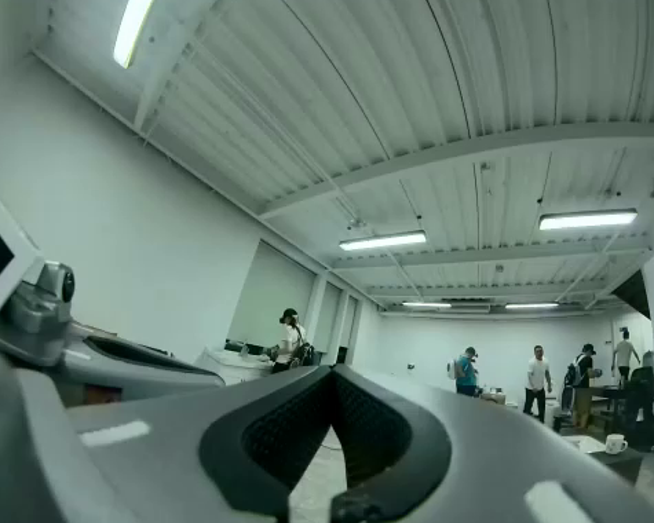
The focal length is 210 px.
The distance from the camera to the surface at (198, 322) is 2.21 meters.
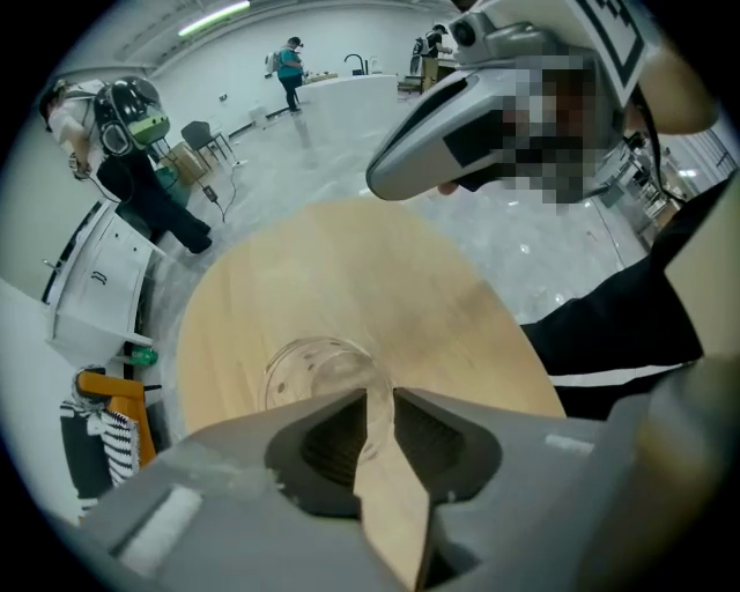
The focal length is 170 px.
The distance from the camera to the surface at (487, 272) is 0.69 meters.
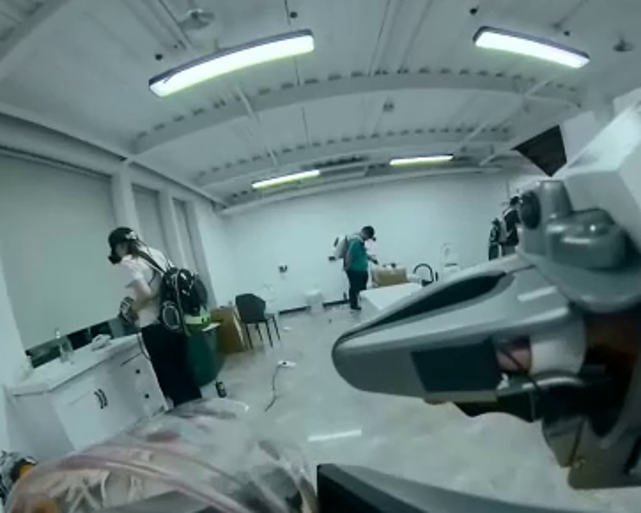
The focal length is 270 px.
The distance from the camera to the surface at (399, 135) is 4.11 meters.
